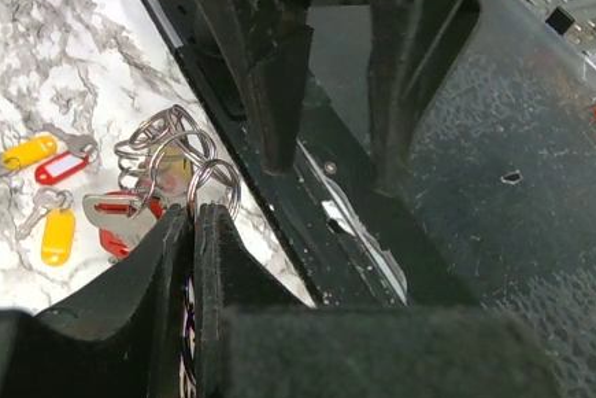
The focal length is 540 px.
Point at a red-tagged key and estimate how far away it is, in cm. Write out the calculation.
Position in the image: (66, 164)
Opposite edges: (36, 179), (82, 156)
Size in the image = sqrt((82 - 36)**2 + (179 - 156)**2) = 51 px
Physical size ~ 4.4 cm
Depth = focal length * physical size / size in the image = 540 * 4.4 / 51 = 46.6 cm
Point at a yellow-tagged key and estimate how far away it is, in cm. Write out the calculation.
Position in the image: (56, 246)
Opposite edges: (53, 266), (63, 209)
Size in the image = sqrt((63 - 53)**2 + (266 - 209)**2) = 58 px
Physical size ~ 4.6 cm
Depth = focal length * physical size / size in the image = 540 * 4.6 / 58 = 42.8 cm
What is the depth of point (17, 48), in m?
0.531
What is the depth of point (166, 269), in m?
0.096
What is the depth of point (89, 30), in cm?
56.4
